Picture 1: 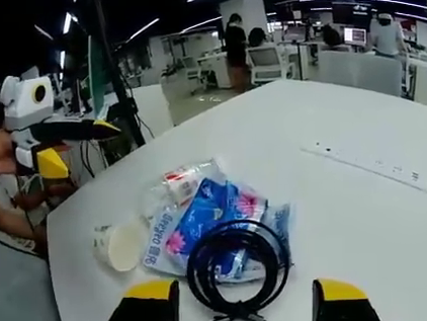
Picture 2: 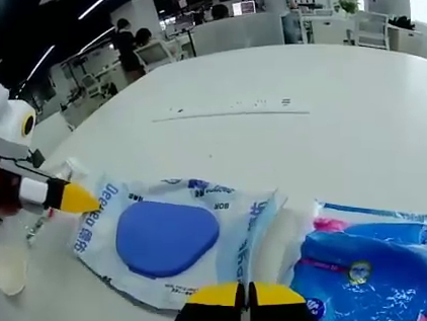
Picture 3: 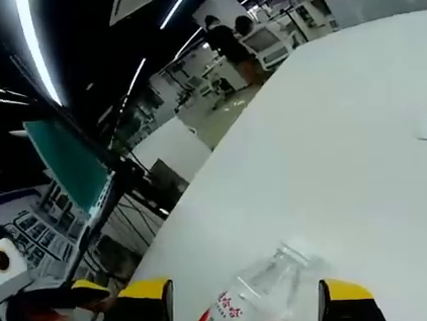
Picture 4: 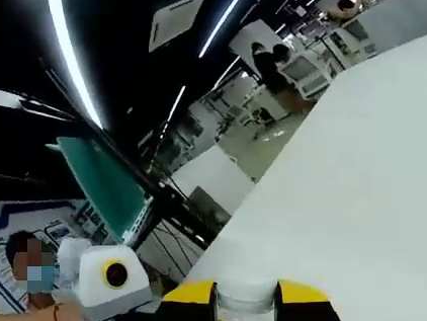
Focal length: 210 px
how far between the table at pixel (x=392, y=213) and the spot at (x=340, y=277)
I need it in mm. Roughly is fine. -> Roughly 87 millimetres
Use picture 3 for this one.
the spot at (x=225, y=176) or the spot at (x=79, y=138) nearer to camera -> The spot at (x=225, y=176)
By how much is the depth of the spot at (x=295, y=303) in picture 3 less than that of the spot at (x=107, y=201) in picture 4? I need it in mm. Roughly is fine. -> 266 millimetres
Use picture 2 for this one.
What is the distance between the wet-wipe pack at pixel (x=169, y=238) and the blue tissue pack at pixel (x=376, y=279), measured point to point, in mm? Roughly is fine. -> Roughly 164 millimetres
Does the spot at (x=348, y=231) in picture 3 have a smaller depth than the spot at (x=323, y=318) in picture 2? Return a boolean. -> False
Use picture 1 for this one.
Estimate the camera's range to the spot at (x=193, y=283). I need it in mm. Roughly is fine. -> Roughly 202 millimetres
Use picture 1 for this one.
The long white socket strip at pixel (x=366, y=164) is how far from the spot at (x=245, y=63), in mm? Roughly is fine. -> Roughly 3329 millimetres
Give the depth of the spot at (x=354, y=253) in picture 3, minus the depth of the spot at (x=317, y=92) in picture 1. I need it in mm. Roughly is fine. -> -618 millimetres
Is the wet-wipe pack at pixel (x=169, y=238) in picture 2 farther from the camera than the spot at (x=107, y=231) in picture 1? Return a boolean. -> False
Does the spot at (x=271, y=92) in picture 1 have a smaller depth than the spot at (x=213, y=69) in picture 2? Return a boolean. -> False
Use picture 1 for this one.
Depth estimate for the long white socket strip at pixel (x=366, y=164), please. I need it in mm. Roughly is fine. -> Roughly 334 millimetres
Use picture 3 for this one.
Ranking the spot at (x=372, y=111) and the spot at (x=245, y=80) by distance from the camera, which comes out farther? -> The spot at (x=245, y=80)
